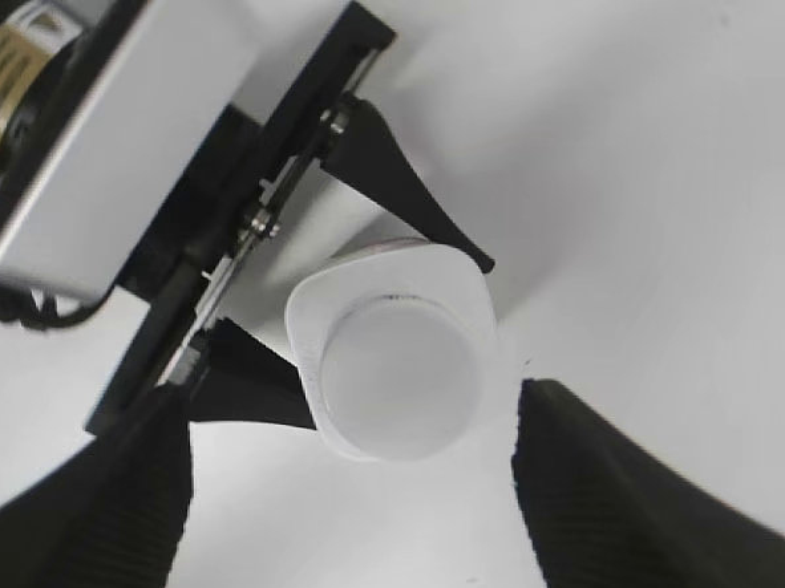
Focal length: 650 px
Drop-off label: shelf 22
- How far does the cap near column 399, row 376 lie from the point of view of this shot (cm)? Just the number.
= 15.2
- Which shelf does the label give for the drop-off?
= Shelf 22
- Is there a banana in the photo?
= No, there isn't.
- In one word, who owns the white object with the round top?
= Unknown
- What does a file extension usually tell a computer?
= It usually indicates the file's type, which helps the computer choose a program to open it.
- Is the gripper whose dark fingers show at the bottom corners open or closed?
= It is open, with its fingers spread apart.
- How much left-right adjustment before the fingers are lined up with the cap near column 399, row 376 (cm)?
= 1.0 to the right
